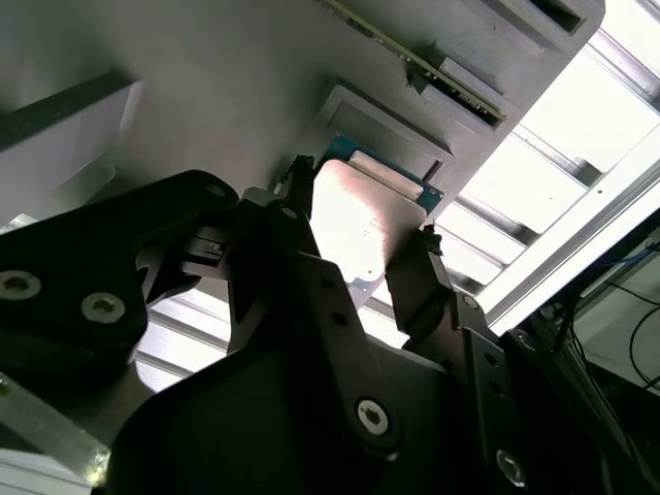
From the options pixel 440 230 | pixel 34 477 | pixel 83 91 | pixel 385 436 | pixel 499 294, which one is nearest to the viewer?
pixel 385 436

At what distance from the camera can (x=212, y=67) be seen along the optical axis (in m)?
0.162

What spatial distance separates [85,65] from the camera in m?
0.163

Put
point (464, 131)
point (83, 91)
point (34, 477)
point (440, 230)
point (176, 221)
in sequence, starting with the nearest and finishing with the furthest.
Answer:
1. point (176, 221)
2. point (83, 91)
3. point (464, 131)
4. point (440, 230)
5. point (34, 477)

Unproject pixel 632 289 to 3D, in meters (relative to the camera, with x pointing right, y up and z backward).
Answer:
(0.836, -0.120, -1.110)

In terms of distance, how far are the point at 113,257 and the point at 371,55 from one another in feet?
0.413

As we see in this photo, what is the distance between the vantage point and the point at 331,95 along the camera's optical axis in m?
0.155

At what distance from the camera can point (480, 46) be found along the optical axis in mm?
154

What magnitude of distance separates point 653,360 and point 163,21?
162.8 cm

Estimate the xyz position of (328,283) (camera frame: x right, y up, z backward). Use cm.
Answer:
(0.0, -0.8, -8.8)

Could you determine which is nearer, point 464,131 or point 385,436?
point 385,436

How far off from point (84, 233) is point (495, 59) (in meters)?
0.153

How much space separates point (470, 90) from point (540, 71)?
0.040 meters

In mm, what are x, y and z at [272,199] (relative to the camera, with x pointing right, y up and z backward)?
(-16, 14, -121)

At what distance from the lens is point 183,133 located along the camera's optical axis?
0.177 m

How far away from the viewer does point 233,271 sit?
0.351ft

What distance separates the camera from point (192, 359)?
26.9 centimetres

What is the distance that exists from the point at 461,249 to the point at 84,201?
19.2 cm

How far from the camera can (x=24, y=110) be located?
117 mm

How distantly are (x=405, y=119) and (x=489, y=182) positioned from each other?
0.180 feet

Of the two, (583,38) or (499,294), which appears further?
(499,294)

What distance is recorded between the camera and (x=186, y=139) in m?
0.179

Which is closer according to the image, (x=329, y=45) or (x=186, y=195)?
(x=186, y=195)
